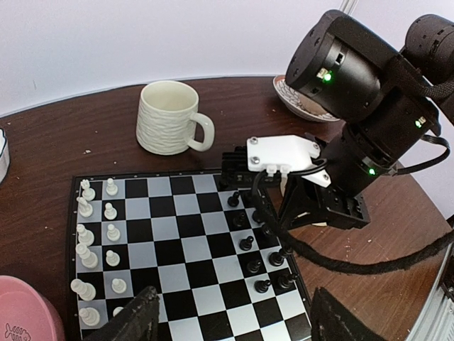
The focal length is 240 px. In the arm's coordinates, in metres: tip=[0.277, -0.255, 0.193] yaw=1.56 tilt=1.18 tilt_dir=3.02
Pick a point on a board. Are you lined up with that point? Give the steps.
Board: at (177, 246)
Where the gripper would land if lowered vertically: (194, 331)
Gap right in the image ≈ -0.028 m
Gap up in the image ≈ 0.096 m
Image right, in the arm's axes = (cos(yaw), sin(yaw)) = (cos(1.56), sin(1.56)) = (0.011, 1.000)
Image up, in the arm's axes = (-sin(yaw), cos(yaw)) = (-1.000, 0.011)
Move = gap right × image right + gap up × image up = -0.028 × (0.011, 1.000) + 0.096 × (-1.000, 0.011) = (-0.096, -0.027) m
Goal = tip + move = (0.277, -0.255) + (-0.096, -0.027) = (0.181, -0.282) m
Distance to move = √((-0.096)² + (-0.027)²) = 0.100 m
Lined up (within 0.02 m)? 0.100 ≥ 0.02, so no
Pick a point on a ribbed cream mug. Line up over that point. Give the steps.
Ribbed cream mug: at (167, 117)
Where the gripper would land if lowered vertically: (194, 331)
Gap right in the image ≈ -0.073 m
Gap up in the image ≈ 0.251 m
Image right, in the arm's axes = (cos(yaw), sin(yaw)) = (cos(1.56), sin(1.56)) = (0.011, 1.000)
Image up, in the arm's axes = (-sin(yaw), cos(yaw)) = (-1.000, 0.011)
Move = gap right × image right + gap up × image up = -0.073 × (0.011, 1.000) + 0.251 × (-1.000, 0.011) = (-0.252, -0.070) m
Goal = tip + move = (0.277, -0.255) + (-0.252, -0.070) = (0.025, -0.325) m
Distance to move = √((-0.252)² + (-0.070)²) = 0.262 m
Lined up to begin with (within 0.02 m)? 0.262 ≥ 0.02, so no
